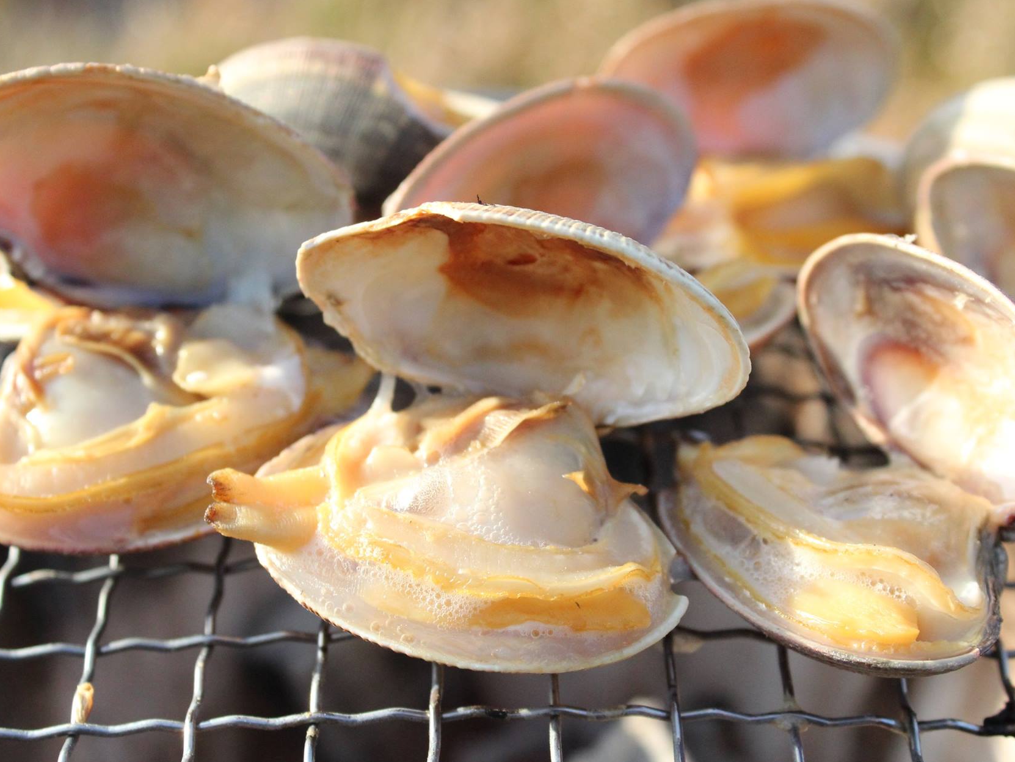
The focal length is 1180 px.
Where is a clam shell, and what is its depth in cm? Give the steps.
Position in the image: (527, 308)
Edges: (298, 260), (748, 361)
Apparent size = √((748 - 298)² + (361 - 260)²) = 461 px
True size ≈ 4.4 cm
Depth = focal length · true size / apparent size = 1180 · 4.4 / 461 = 11.3 cm
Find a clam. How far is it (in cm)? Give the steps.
Position in the image: (493, 443)
Edges: (388, 646), (590, 226)
Apparent size = √((590 - 388)² + (646 - 226)²) = 466 px
True size ≈ 4.1 cm
Depth = focal length · true size / apparent size = 1180 · 4.1 / 466 = 10.4 cm
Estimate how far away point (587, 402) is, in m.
0.12
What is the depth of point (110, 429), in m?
0.12
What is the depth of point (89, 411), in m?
0.12
